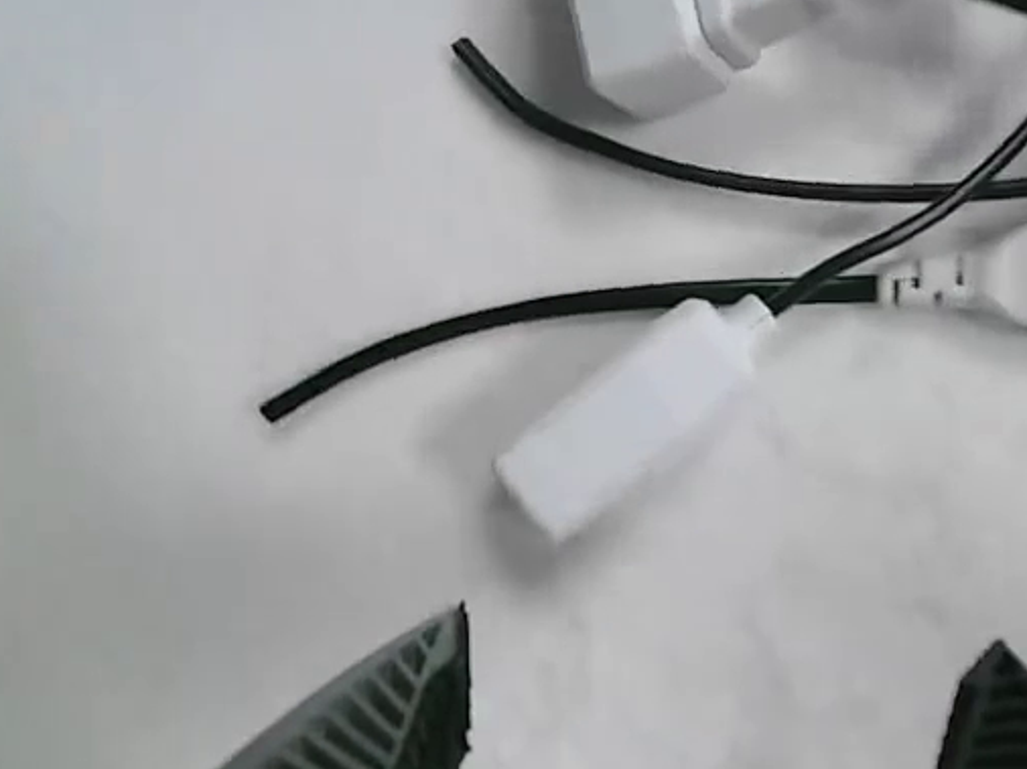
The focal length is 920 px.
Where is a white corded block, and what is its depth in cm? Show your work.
Pixel: (630, 418)
Endpoints: (526, 508), (764, 305)
Apparent size = √((764 − 526)² + (508 − 305)²) = 313 px
Actual size ≈ 5.1 cm
Distance from the camera = focal length × actual size ÷ apparent size = 920 × 5.1 ÷ 313 = 15.0 cm
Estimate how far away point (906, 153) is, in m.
0.145
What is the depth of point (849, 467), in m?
0.154
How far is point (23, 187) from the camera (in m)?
0.162
